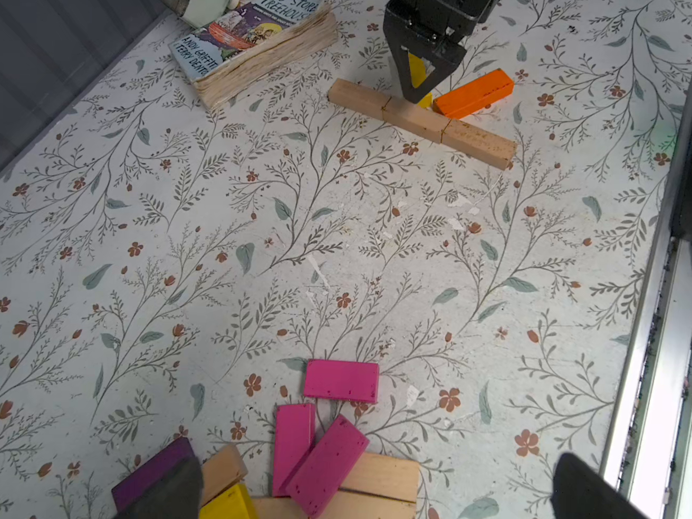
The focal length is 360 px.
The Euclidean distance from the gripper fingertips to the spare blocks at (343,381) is 197 millimetres.
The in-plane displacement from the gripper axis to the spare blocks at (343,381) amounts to 25 millimetres to the left and 116 millimetres down.
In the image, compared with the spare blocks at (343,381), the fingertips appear lower.
